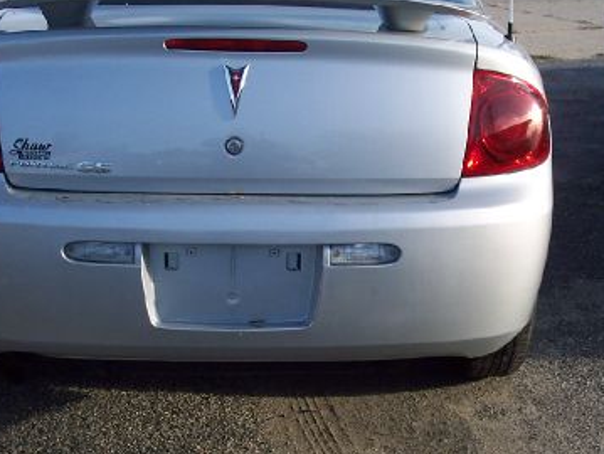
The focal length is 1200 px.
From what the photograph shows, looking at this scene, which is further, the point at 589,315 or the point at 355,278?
the point at 589,315

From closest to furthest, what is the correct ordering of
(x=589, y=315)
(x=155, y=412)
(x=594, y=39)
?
(x=155, y=412), (x=589, y=315), (x=594, y=39)

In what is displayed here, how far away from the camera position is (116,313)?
3.21m

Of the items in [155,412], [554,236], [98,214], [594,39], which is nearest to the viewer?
[98,214]

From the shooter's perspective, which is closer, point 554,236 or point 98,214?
point 98,214

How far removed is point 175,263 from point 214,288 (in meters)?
0.12

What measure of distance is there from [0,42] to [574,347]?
231 cm

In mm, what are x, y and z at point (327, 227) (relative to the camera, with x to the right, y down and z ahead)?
(67, 2, 3156)

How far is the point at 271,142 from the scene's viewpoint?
3.18 meters

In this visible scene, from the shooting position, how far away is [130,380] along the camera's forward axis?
3415 mm

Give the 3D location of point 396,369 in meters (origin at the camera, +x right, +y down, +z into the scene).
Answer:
(0.27, 0.41, 3.44)

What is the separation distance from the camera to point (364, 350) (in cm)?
330

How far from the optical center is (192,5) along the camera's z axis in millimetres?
3503

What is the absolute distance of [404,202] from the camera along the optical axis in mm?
3237

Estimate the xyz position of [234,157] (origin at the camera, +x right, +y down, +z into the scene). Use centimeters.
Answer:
(-18, -19, 319)

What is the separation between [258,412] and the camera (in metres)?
3.86

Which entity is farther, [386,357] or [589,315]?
[589,315]

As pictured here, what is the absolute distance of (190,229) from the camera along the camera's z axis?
3.15 m

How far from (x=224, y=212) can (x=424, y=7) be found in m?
1.03

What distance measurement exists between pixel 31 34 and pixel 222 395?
1.35 metres

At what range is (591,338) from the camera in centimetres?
444

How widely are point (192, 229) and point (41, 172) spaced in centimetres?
44

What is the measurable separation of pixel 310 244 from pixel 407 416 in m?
0.93
